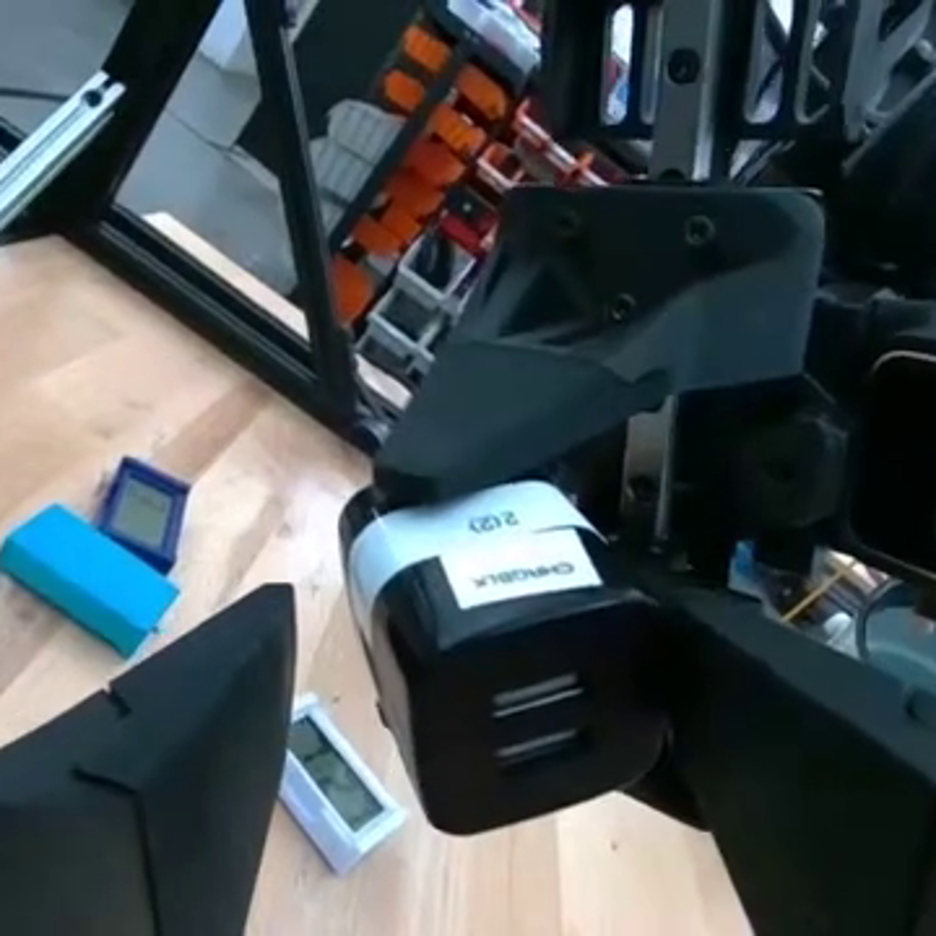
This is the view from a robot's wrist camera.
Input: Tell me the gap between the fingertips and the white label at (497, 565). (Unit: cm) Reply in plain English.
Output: The distance from the fingertips to the white label at (497, 565) is 1.3 centimeters.
